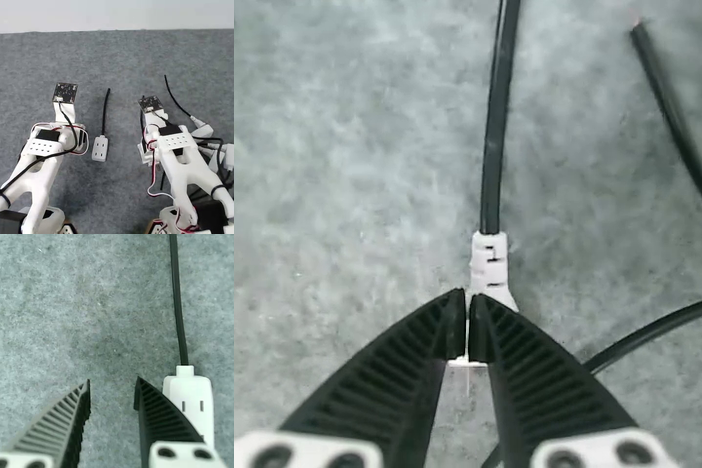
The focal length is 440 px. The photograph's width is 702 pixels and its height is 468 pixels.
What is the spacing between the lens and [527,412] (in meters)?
0.086

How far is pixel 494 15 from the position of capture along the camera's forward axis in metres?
0.115

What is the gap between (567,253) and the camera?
5.36 inches

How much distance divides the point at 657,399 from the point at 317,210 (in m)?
0.129

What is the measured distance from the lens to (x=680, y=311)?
0.139m

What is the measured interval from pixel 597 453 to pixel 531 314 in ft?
0.244

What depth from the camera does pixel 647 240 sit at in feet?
0.436

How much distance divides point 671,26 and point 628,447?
0.101m

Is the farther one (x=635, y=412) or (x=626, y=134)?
(x=635, y=412)

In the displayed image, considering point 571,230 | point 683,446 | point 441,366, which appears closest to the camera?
point 441,366

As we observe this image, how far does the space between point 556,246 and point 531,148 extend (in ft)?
0.102

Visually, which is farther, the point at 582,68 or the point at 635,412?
the point at 635,412

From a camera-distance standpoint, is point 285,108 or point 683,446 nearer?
point 285,108

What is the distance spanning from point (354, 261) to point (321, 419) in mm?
65

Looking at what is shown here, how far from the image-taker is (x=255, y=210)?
139 millimetres

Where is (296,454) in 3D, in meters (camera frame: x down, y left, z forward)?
(0.034, 0.026, 0.070)

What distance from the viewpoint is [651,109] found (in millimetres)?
120

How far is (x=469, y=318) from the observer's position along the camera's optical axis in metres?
0.125

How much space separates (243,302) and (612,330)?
0.399 feet

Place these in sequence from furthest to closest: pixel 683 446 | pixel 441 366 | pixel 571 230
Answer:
pixel 683 446
pixel 571 230
pixel 441 366

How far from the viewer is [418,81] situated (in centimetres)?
12.2

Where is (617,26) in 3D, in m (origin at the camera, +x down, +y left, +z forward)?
(-0.054, -0.039, 0.114)

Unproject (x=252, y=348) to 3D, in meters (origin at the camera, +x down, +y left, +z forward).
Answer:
(0.039, 0.073, 0.155)
